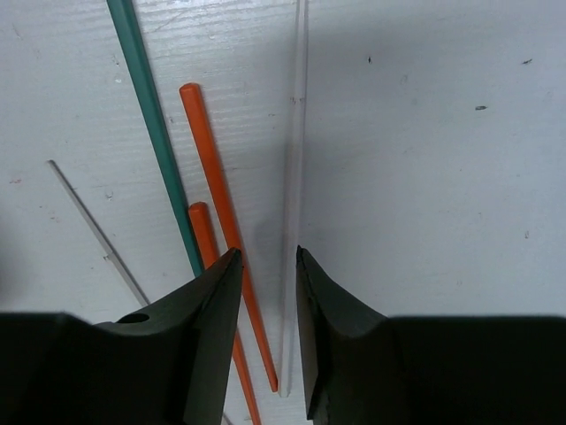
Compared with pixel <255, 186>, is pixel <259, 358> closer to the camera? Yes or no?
no
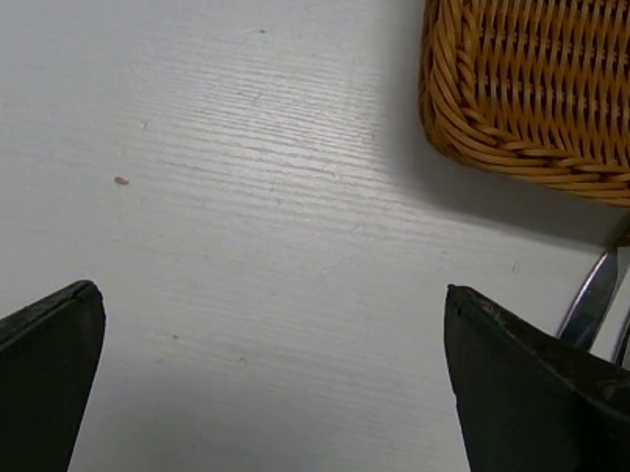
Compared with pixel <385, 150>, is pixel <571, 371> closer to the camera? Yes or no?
yes
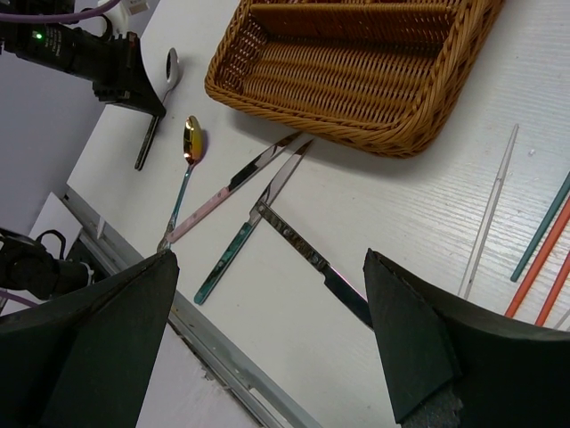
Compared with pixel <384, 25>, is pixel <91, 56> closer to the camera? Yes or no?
no
